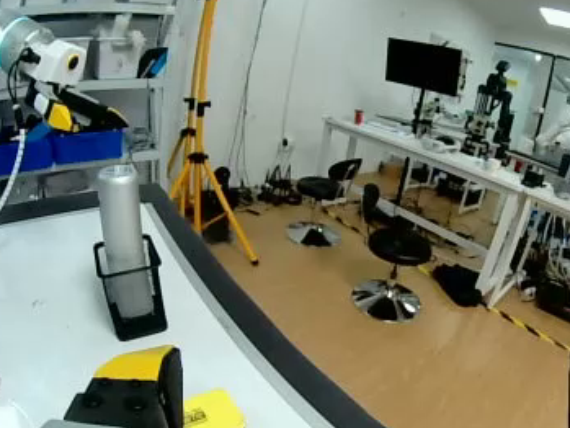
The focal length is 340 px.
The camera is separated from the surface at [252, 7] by 7.9 feet.
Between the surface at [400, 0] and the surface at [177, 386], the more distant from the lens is the surface at [400, 0].
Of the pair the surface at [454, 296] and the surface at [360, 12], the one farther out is the surface at [360, 12].
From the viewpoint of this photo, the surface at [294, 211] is 9.0 feet away.
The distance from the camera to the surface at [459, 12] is 12.4 feet.
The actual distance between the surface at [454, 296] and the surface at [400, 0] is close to 10.6 feet.
